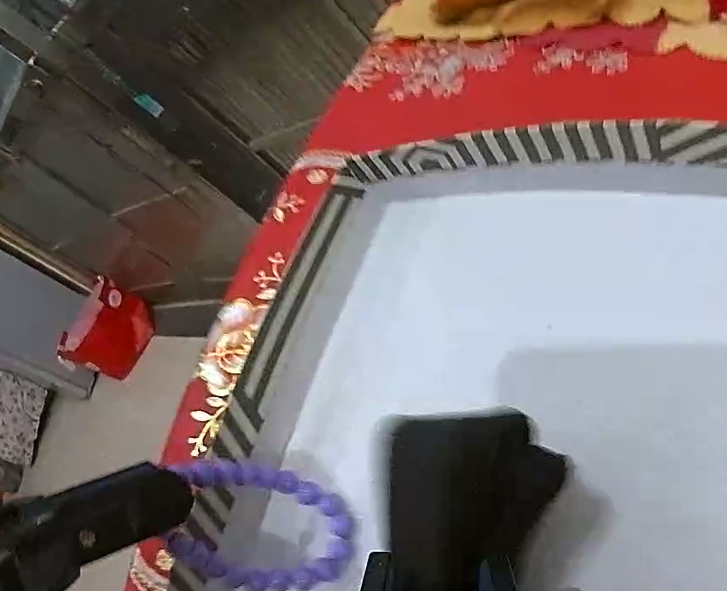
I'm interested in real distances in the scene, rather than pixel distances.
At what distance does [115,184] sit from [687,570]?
147.9cm

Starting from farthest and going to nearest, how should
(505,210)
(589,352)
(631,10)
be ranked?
(631,10) > (505,210) > (589,352)

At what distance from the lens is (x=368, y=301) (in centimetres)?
24.7

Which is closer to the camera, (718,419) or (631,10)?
(718,419)

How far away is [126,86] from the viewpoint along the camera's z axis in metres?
0.968

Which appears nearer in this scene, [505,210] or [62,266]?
[505,210]

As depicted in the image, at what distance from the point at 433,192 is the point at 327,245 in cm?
5.6

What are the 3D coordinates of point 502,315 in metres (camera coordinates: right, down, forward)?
(0.052, 0.007, 0.196)

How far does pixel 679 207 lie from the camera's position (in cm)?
17.4

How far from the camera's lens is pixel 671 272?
163 millimetres

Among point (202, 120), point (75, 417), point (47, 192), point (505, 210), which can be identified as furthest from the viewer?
point (75, 417)

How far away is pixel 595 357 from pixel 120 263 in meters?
2.131

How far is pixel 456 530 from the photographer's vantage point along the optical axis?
10.1 centimetres

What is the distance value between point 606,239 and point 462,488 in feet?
0.408

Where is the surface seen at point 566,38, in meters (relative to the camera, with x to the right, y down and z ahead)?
(0.114, -0.166, 0.280)

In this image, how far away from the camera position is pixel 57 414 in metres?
2.718

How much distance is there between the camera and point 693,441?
13.0cm

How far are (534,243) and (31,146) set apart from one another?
152.4 centimetres

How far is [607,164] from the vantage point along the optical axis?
18.6cm

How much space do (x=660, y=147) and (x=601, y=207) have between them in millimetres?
38

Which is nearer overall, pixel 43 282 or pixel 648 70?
pixel 648 70

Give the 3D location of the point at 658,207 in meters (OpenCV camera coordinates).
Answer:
(0.110, -0.040, 0.179)

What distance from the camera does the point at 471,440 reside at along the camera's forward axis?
115 mm
